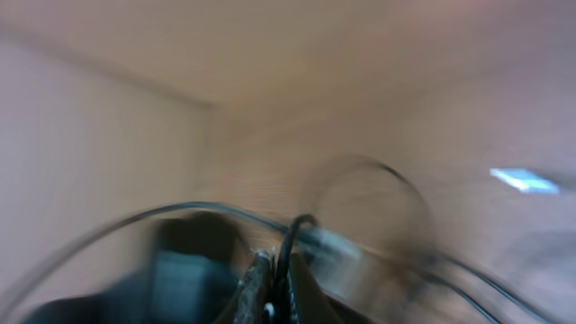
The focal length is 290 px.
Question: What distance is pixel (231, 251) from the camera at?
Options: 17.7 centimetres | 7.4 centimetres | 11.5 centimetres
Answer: 17.7 centimetres

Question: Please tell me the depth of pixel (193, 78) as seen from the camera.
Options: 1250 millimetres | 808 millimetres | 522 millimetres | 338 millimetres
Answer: 808 millimetres

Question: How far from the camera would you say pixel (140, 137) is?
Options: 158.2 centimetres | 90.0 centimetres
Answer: 90.0 centimetres

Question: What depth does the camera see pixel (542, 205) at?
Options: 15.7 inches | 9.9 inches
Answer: 9.9 inches

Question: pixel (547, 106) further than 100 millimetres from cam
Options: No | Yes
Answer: Yes

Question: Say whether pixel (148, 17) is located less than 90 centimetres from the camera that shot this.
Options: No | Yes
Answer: Yes

